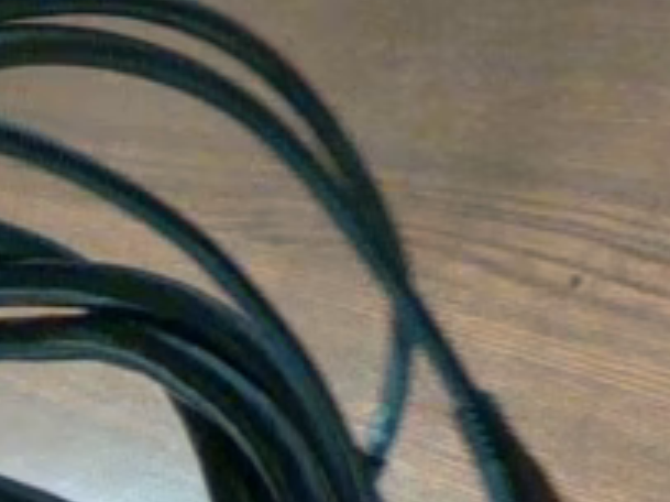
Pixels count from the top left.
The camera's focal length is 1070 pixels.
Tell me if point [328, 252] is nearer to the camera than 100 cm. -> Yes
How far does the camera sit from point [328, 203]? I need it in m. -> 0.452 m
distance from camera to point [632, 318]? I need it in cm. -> 37.7 cm
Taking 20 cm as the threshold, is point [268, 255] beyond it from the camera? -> Yes
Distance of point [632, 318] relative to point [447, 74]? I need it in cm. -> 13.5 cm
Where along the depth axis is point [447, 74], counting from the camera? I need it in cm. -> 45.2 cm
